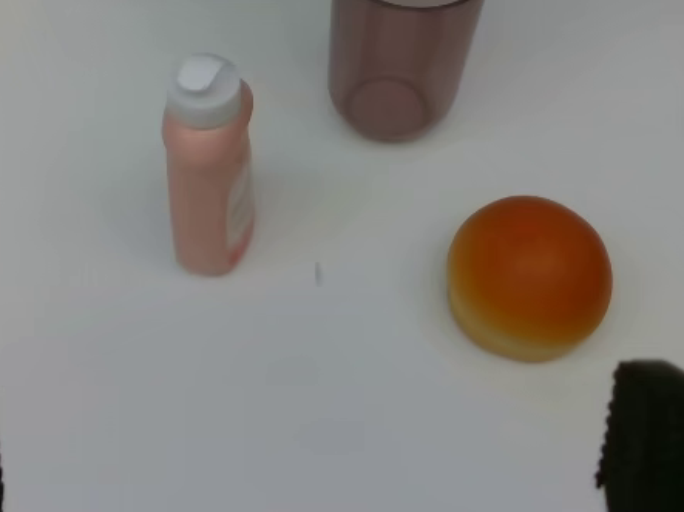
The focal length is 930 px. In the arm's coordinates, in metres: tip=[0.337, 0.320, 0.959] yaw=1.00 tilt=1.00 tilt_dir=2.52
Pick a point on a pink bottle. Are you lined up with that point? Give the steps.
Pink bottle: at (209, 171)
Going straight down, the gripper lands: below the picture
Error right in the picture: about -0.012 m
Error up in the picture: about 0.153 m
Picture right, in the arm's axes = (cos(yaw), sin(yaw)) = (cos(1.00), sin(1.00)) = (0.540, 0.841)
Picture up, in the arm's axes = (-sin(yaw), cos(yaw)) = (-0.841, 0.540)
Move = error right * picture right + error up * picture up = -0.012 * (0.540, 0.841) + 0.153 * (-0.841, 0.540) = (-0.135, 0.073) m
Target = tip + move = (0.337, 0.320) + (-0.135, 0.073) = (0.202, 0.393) m
Distance to move = sqrt((-0.135)^2 + 0.073^2) = 0.153 m
Lined up (within 0.02 m)? 0.153 >= 0.02, so no
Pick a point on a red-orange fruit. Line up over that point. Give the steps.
Red-orange fruit: at (530, 276)
Going straight down, the gripper lands: below the picture
Error right in the picture: about 0.116 m
Error up in the picture: about 0.128 m
Picture right, in the arm's axes = (cos(yaw), sin(yaw)) = (cos(1.00), sin(1.00)) = (0.540, 0.841)
Picture up, in the arm's axes = (-sin(yaw), cos(yaw)) = (-0.841, 0.540)
Move = error right * picture right + error up * picture up = 0.116 * (0.540, 0.841) + 0.128 * (-0.841, 0.540) = (-0.045, 0.167) m
Target = tip + move = (0.337, 0.320) + (-0.045, 0.167) = (0.292, 0.487) m
Distance to move = sqrt((-0.045)^2 + 0.167^2) = 0.173 m
Lined up before moving (within 0.02 m)? 0.173 >= 0.02, so no
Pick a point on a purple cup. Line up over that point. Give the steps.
Purple cup: at (406, 26)
Going straight down, the gripper lands: below the picture
Error right in the picture: about 0.067 m
Error up in the picture: about 0.221 m
Picture right, in the arm's axes = (cos(yaw), sin(yaw)) = (cos(1.00), sin(1.00)) = (0.540, 0.841)
Picture up, in the arm's axes = (-sin(yaw), cos(yaw)) = (-0.841, 0.540)
Move = error right * picture right + error up * picture up = 0.067 * (0.540, 0.841) + 0.221 * (-0.841, 0.540) = (-0.150, 0.176) m
Target = tip + move = (0.337, 0.320) + (-0.150, 0.176) = (0.187, 0.496) m
Distance to move = sqrt((-0.150)^2 + 0.176^2) = 0.231 m
Lined up before moving (within 0.02 m)? 0.231 >= 0.02, so no
